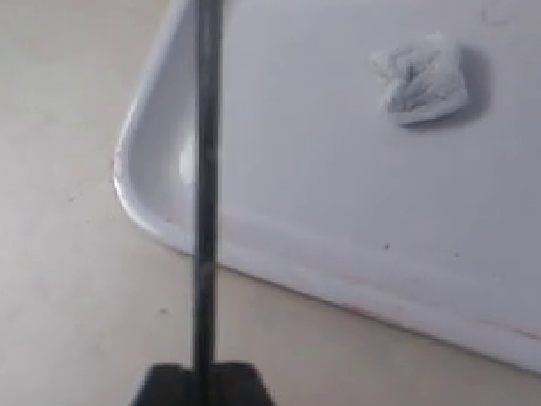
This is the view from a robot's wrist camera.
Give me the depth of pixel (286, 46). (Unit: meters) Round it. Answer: 0.28
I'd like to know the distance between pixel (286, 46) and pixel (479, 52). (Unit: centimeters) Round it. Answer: 6
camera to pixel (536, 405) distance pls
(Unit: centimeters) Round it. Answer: 23
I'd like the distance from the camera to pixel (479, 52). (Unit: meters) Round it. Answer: 0.26
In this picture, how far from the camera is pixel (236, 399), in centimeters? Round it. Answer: 10
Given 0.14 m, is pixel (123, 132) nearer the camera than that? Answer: no
